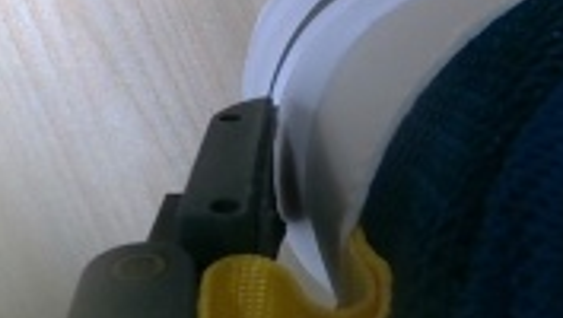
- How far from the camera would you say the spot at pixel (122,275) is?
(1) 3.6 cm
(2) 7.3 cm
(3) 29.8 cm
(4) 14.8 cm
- 2
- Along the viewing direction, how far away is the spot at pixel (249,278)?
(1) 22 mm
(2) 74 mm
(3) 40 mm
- 2
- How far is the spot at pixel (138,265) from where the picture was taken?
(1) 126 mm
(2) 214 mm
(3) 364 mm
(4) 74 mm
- 4
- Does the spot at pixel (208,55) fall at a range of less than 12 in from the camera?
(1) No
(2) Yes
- 2
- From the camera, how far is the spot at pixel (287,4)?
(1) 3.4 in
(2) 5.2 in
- 2
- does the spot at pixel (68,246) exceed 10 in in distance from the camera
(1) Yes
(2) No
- 2
